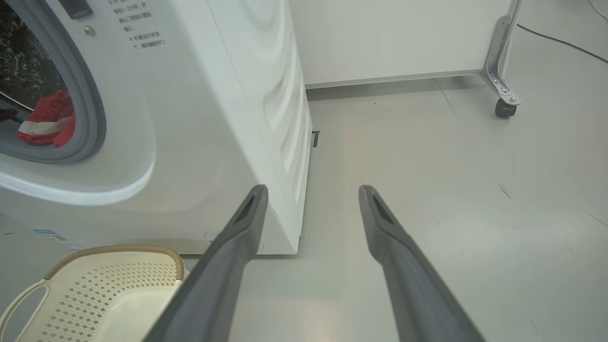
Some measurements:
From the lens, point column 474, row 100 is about 74.8 centimeters away.
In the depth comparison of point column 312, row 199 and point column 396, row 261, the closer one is point column 396, row 261.
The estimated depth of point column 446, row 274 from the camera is 42.7 centimeters.
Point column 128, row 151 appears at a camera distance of 30.9 centimeters.
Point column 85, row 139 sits 29.5 centimeters from the camera.
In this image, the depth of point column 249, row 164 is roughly 28.8 centimeters.
